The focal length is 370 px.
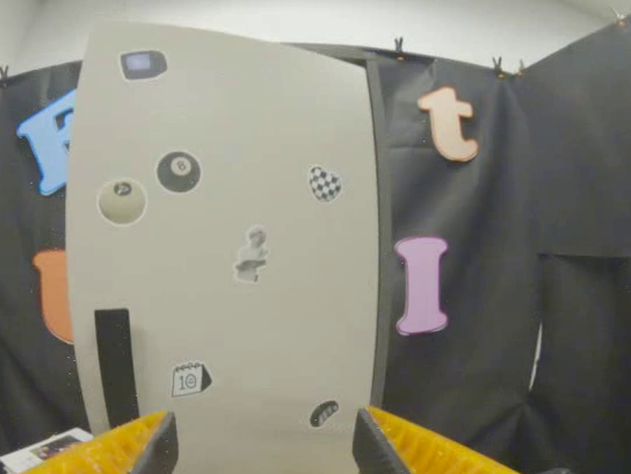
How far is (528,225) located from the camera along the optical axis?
3.511 feet

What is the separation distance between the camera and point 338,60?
461 millimetres

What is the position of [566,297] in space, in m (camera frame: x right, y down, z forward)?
(0.771, 0.180, 0.921)

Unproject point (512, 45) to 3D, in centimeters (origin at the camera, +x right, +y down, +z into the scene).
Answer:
(84.2, -90.1, 115.6)

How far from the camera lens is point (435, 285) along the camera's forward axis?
42.20 inches

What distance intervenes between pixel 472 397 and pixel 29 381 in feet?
4.597

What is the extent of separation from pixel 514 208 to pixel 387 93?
57.6cm

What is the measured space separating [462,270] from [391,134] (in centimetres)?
51.4

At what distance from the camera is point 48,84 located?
910mm

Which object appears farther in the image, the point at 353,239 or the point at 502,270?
the point at 502,270

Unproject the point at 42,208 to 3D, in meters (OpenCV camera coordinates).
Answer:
(-0.783, -0.117, 0.875)

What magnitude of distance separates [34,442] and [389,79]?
1.780 meters

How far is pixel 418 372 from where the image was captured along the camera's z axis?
105.5 centimetres

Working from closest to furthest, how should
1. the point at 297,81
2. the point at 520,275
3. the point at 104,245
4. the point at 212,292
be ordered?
the point at 104,245 < the point at 212,292 < the point at 297,81 < the point at 520,275

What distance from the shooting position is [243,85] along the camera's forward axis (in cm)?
37.8

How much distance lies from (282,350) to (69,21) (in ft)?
5.695

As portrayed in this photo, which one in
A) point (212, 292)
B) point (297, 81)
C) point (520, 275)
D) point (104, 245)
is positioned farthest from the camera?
point (520, 275)

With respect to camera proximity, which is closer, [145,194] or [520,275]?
[145,194]

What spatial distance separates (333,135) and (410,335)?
0.818 metres

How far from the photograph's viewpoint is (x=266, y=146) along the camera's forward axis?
15.50 inches

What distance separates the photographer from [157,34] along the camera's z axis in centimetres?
31.6

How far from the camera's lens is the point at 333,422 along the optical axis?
0.440 m

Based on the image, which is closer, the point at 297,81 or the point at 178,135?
the point at 178,135
